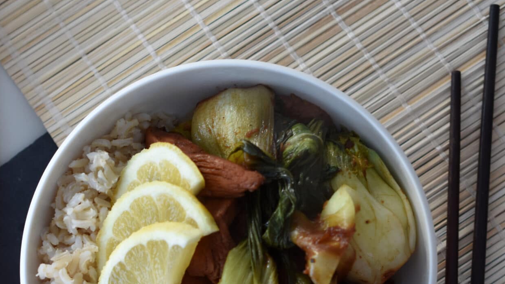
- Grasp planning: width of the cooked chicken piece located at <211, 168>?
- 1.7 cm.
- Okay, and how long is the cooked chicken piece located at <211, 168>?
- 4.7 cm.
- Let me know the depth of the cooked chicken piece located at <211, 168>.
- 38.3 cm.
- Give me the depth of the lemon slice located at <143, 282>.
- 38.2 cm.
